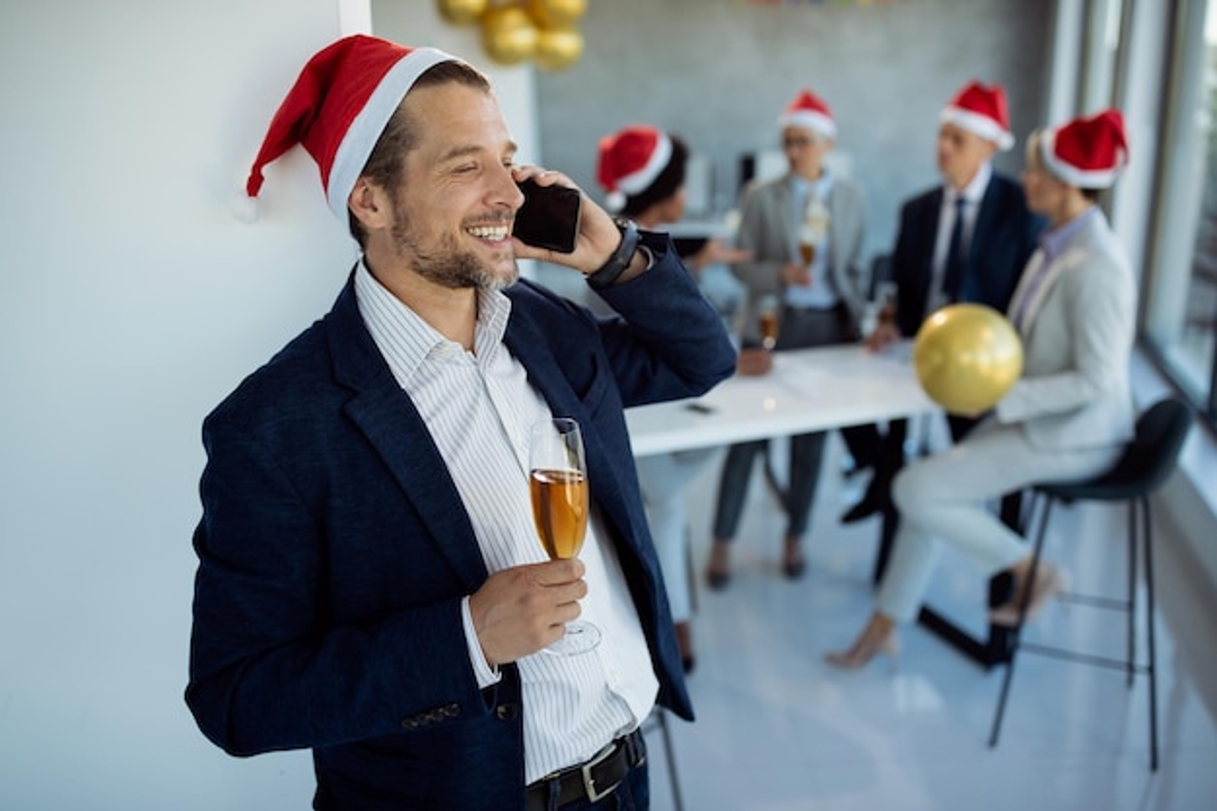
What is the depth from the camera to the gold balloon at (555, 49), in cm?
528.1
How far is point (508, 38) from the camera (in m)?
4.930
